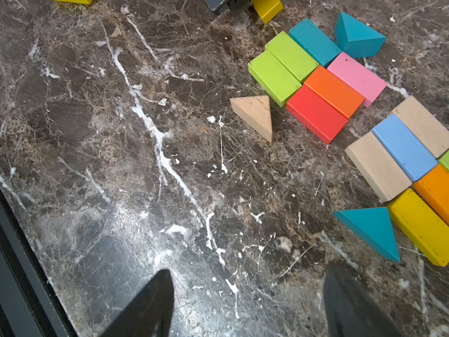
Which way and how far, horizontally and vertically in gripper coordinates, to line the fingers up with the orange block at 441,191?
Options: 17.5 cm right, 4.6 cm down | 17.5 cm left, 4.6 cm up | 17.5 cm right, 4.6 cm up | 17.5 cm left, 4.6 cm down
17.5 cm right, 4.6 cm down
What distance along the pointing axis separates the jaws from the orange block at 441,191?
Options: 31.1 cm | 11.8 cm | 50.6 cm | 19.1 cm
11.8 cm
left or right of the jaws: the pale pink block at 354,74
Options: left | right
right
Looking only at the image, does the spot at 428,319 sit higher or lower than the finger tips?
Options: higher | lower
lower
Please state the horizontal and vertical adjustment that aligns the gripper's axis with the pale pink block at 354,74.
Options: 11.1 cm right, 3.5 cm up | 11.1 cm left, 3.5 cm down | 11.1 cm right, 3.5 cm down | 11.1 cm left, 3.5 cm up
11.1 cm right, 3.5 cm up
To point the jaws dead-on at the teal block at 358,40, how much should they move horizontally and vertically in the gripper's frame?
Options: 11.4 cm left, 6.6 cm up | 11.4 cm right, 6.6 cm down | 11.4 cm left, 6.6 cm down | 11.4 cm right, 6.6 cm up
11.4 cm right, 6.6 cm up
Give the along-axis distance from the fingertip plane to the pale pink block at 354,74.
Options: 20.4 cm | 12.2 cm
20.4 cm
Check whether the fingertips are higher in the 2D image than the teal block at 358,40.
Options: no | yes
no
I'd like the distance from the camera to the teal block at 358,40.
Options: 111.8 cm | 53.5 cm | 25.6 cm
25.6 cm
